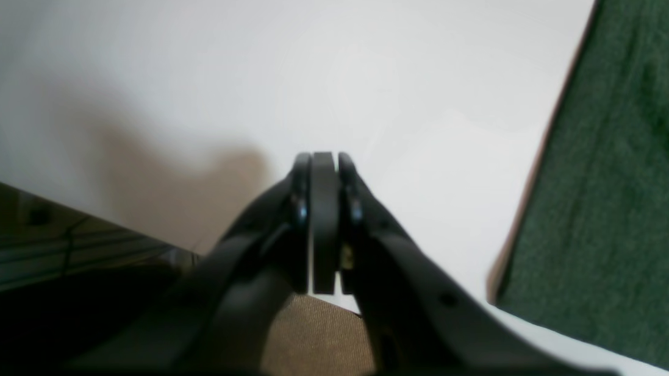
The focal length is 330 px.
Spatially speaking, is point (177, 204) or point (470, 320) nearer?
point (470, 320)

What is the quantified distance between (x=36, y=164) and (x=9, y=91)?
6.5 centimetres

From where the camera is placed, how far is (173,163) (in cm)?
20.7

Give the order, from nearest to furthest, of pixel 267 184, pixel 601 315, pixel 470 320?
pixel 470 320, pixel 601 315, pixel 267 184

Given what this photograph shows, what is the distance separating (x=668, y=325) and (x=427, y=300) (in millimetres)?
145

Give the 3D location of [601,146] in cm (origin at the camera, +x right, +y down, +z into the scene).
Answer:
(11.5, -1.8, 14.7)

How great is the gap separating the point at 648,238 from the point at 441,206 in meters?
0.083

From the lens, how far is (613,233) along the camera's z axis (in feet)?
0.474

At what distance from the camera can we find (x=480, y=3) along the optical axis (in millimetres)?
162

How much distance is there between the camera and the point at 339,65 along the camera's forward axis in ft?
0.599

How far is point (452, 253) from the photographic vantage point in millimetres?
163

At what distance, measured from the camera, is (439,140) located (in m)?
0.166

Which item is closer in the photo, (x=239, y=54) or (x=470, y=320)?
(x=470, y=320)

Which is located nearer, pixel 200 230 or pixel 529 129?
pixel 529 129

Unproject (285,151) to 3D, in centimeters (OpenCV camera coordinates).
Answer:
(-2.9, -2.1, 19.0)

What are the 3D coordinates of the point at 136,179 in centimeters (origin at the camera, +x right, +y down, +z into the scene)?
(-13.0, -0.6, 21.2)

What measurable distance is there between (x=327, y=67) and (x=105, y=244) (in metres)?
0.554

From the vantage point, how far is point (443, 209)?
16.5 cm

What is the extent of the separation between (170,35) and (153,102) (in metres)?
0.045

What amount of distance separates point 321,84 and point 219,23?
79mm

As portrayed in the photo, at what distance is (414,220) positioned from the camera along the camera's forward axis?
169mm

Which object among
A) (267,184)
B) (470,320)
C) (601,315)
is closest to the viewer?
(470,320)

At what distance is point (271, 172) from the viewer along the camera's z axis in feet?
0.632
